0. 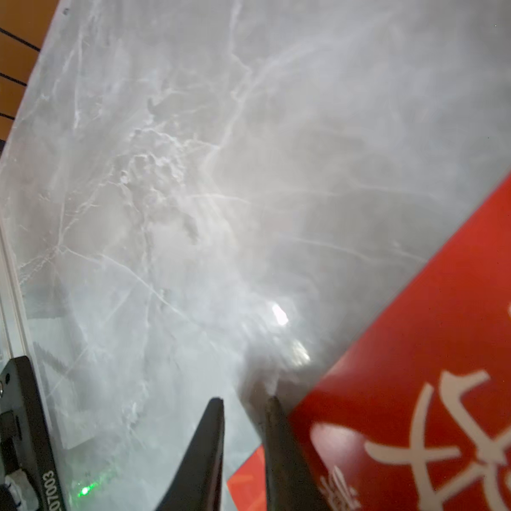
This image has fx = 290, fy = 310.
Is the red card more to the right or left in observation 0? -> right
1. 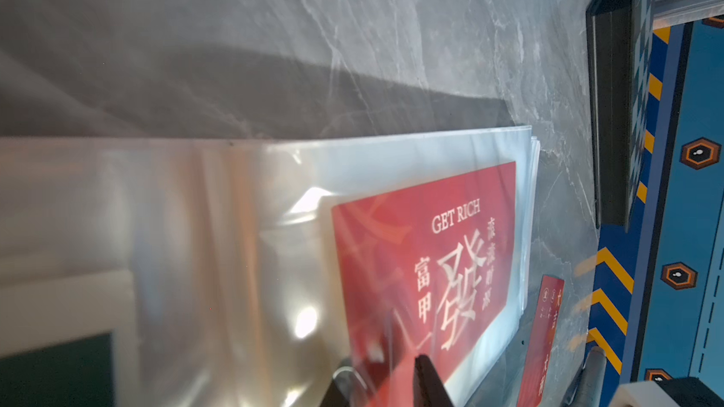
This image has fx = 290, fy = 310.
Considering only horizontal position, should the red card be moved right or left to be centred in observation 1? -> left
